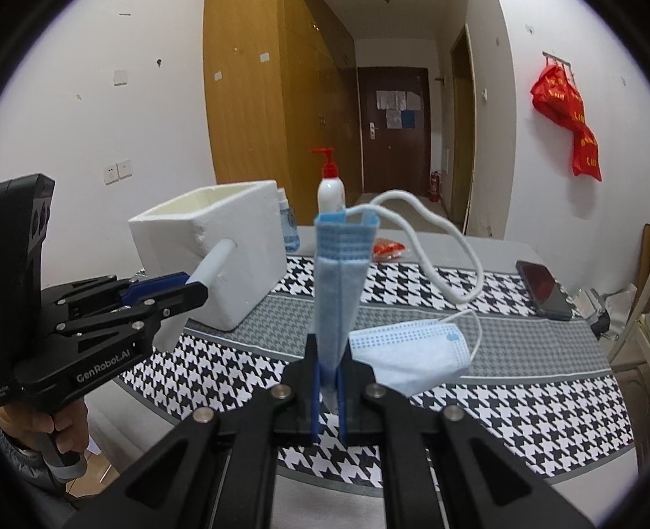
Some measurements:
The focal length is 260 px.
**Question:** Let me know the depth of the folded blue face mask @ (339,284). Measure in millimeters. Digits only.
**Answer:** 72

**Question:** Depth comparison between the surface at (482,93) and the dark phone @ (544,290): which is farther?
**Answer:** surface at (482,93)

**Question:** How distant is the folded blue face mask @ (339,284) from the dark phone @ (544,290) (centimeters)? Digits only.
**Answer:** 43.7

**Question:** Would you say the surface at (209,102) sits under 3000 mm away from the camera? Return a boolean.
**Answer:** True

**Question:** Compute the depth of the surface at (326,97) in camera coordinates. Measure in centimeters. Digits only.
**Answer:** 193.4

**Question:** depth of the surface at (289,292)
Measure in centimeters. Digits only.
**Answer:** 39.2

